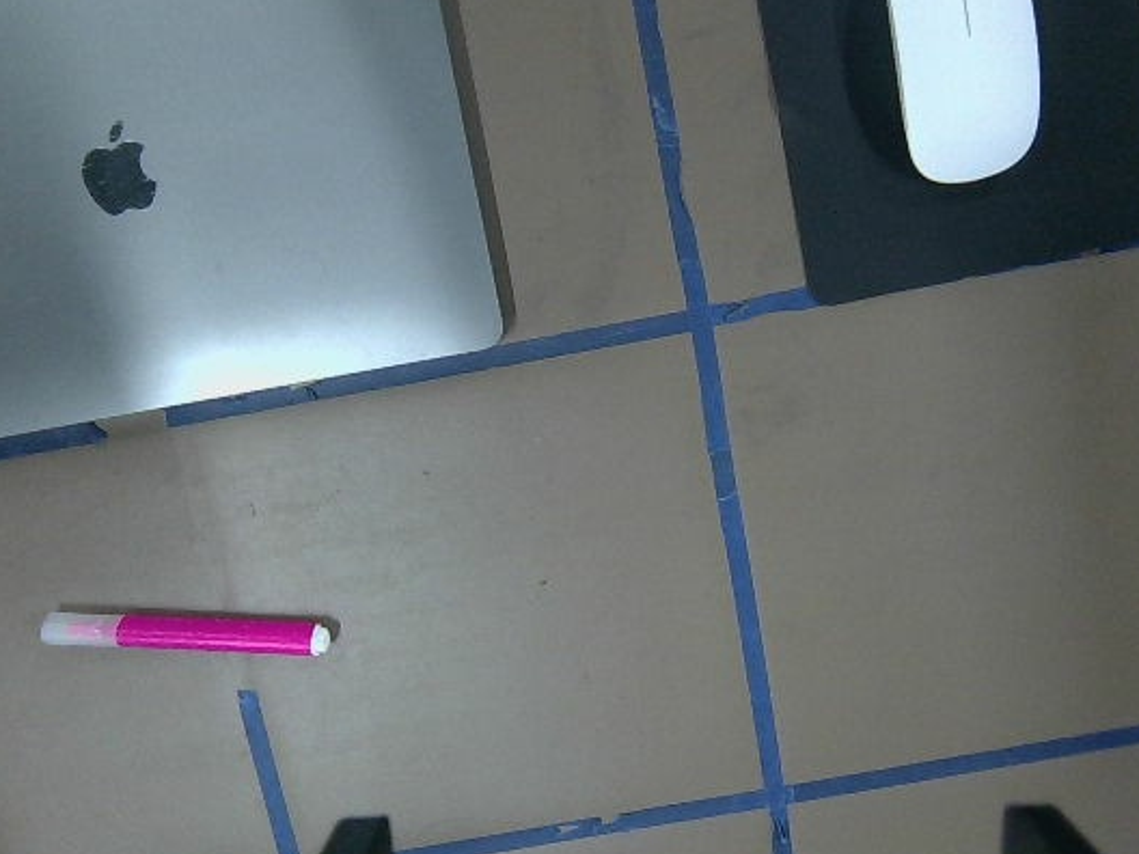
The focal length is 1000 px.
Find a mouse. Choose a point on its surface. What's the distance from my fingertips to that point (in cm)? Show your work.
Where the fingertips would meet: pixel (693, 840), depth ≈ 16.0 cm
Mouse: pixel (941, 24), depth ≈ 41.4 cm
Forward = object depth − fingertip depth = 41.4 − 16.0 = 25.4 cm
Right of the fingertips ≈ 12.0 cm
Down from the fingertips ≈ -24.3 cm
Distance = √(forward² + right² + down²) = √(25.4² + 12.0² + (-24.3)²) = 37.1 cm
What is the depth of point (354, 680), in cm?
48.7
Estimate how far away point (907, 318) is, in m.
0.457
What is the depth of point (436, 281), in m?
0.446
